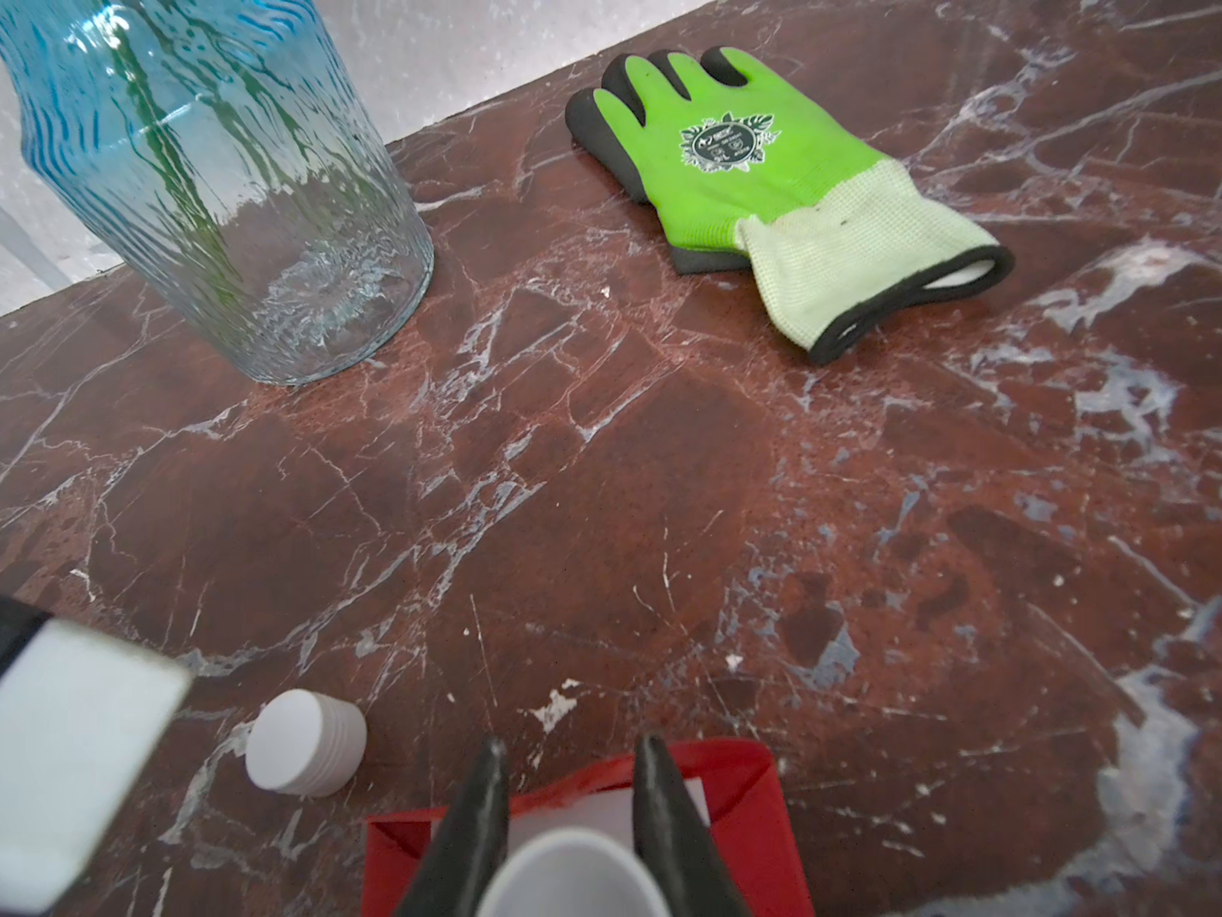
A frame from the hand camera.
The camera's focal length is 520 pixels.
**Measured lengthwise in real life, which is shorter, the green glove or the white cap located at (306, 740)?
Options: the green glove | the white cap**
the white cap

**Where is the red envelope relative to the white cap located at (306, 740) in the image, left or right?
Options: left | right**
right

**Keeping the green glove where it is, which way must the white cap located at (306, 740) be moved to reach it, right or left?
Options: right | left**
right

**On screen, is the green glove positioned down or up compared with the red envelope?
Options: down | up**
up

